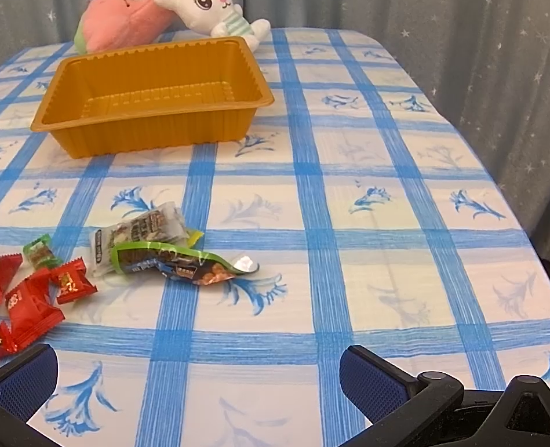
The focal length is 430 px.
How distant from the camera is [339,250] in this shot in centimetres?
37.8

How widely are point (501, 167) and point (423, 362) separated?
113.8cm

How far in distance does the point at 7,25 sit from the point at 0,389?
43.31 inches

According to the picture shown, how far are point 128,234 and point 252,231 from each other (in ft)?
0.37

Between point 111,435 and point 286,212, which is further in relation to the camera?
point 286,212

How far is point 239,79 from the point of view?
22.75 inches

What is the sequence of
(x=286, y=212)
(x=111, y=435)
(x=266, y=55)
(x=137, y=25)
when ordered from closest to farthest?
1. (x=111, y=435)
2. (x=286, y=212)
3. (x=137, y=25)
4. (x=266, y=55)

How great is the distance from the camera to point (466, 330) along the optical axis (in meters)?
0.32

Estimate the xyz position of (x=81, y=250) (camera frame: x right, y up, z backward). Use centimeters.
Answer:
(-17.4, -2.4, -36.3)

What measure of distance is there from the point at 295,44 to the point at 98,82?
39.2 centimetres

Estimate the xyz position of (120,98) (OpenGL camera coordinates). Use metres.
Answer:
(-0.221, 0.186, -0.589)

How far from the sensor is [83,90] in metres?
0.57

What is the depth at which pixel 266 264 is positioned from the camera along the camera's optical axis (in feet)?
1.19

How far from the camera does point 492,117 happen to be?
114.8 cm

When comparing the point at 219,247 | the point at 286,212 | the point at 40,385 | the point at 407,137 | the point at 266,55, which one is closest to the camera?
the point at 40,385

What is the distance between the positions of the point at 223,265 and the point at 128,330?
8.7 centimetres

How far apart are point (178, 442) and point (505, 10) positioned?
1.20 meters

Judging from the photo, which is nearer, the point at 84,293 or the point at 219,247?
the point at 84,293

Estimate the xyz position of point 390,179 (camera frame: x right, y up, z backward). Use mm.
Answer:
(128, 48, -465)

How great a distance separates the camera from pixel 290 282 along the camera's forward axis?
34.9cm

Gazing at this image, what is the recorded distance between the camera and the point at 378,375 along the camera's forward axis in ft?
0.34

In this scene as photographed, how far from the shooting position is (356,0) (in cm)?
90.6

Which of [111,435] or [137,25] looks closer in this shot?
[111,435]
